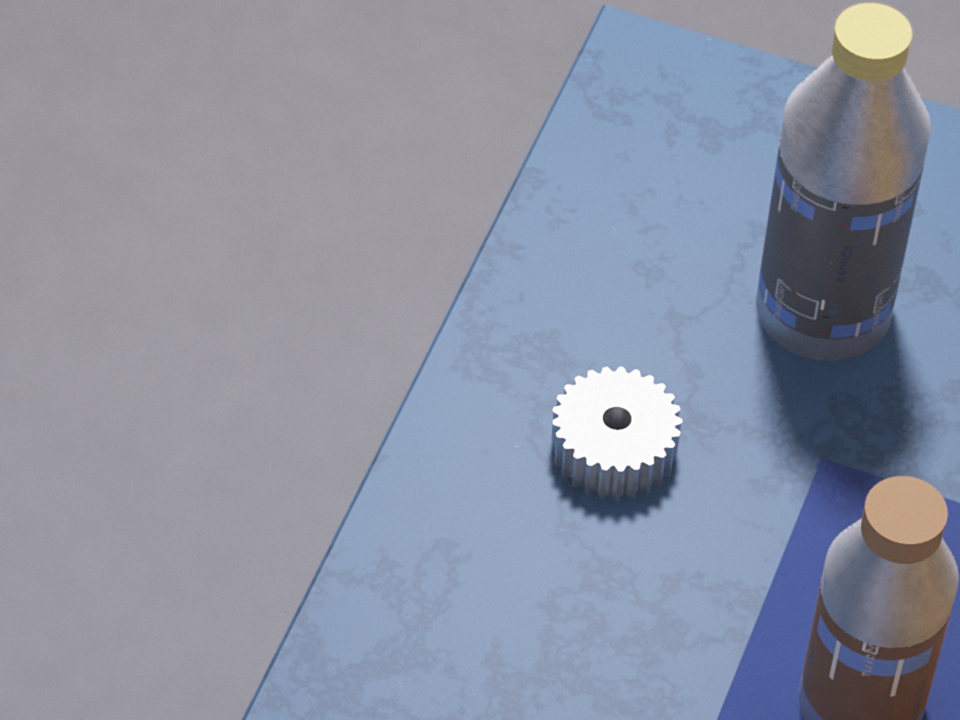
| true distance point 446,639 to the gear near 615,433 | 11 centimetres |
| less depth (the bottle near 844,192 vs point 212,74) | the bottle near 844,192 |
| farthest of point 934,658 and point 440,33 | point 440,33 |
